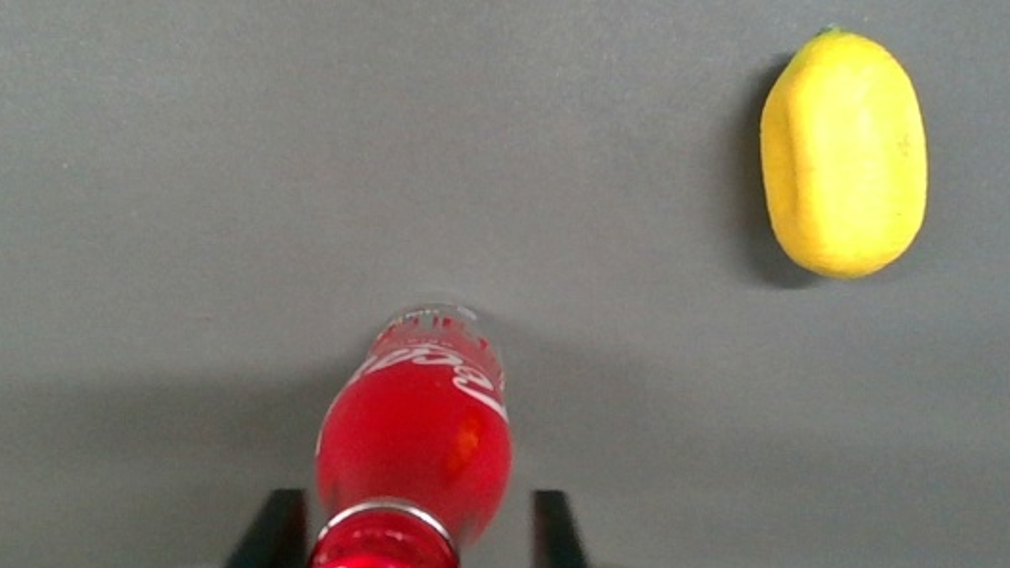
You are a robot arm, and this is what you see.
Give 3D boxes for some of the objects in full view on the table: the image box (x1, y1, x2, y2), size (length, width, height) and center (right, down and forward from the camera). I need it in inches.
yellow lemon: [760, 27, 928, 278]; [3.4, 1.9, 1.6]; [4.8, -1.9, 11.1] in

